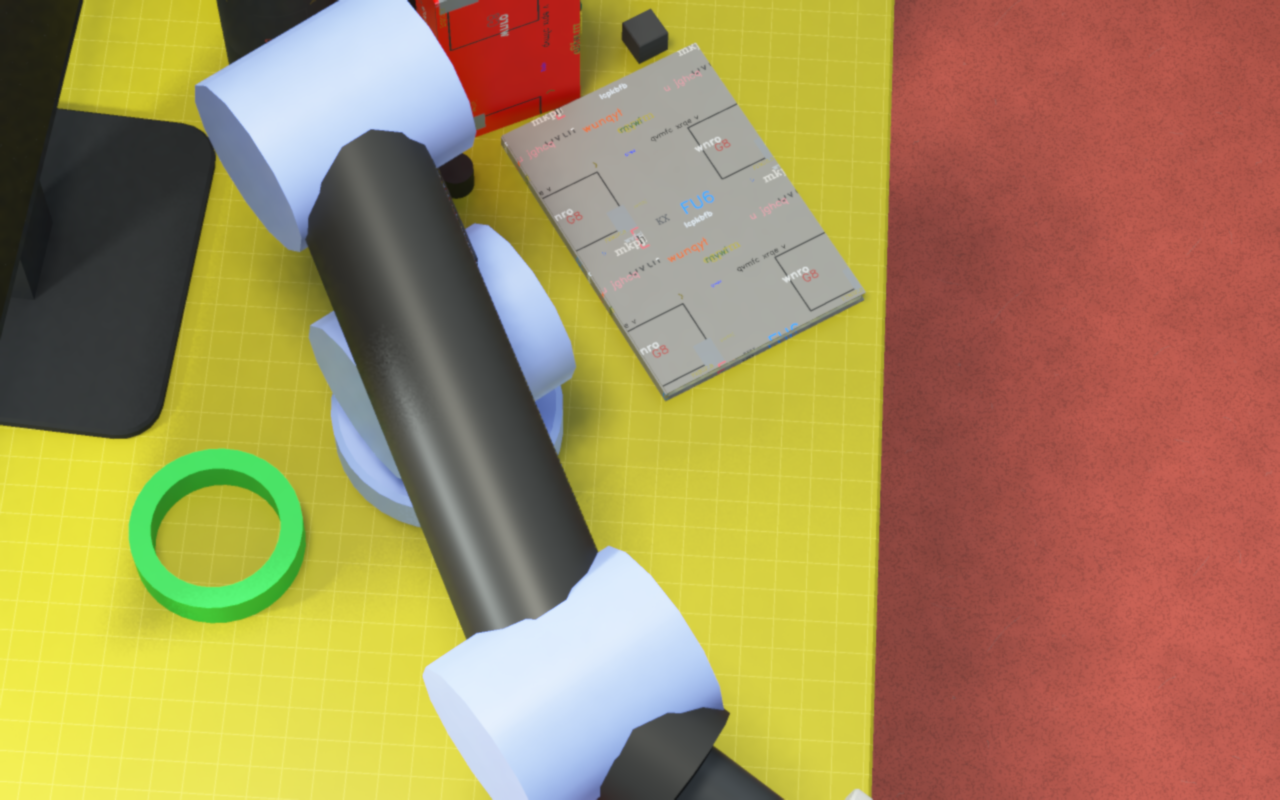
(1) Depth reading at the block located at x=645, y=36 (feet)? A rough figure will do.
Solution: 6 ft
(2) From the spot at x=603, y=153, how far is the spot at x=267, y=488 (feet)? A rough figure will do.
Solution: 1 ft
(3) Say the depth of the spot at x=628, y=338. Report lengths in feet. A rough figure will do.
Solution: 6 ft
